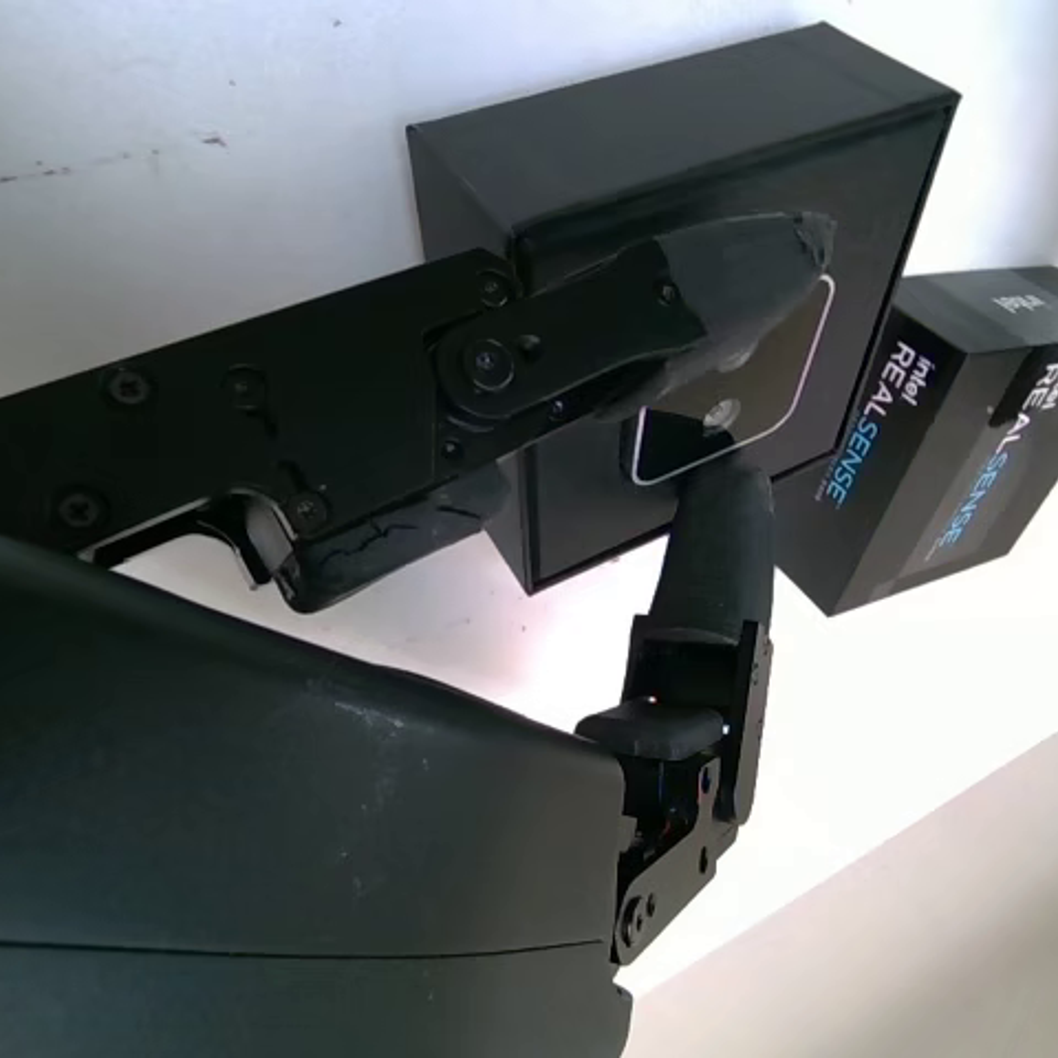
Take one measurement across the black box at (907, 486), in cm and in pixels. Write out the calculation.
True size ≈ 12.5 cm
Edges: (825, 609), (1055, 269)
Size in the image = √((1055 - 825)² + (609 - 269)²) = 410 px
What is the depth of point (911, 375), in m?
0.22
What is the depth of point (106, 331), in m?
0.15
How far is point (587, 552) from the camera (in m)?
0.18
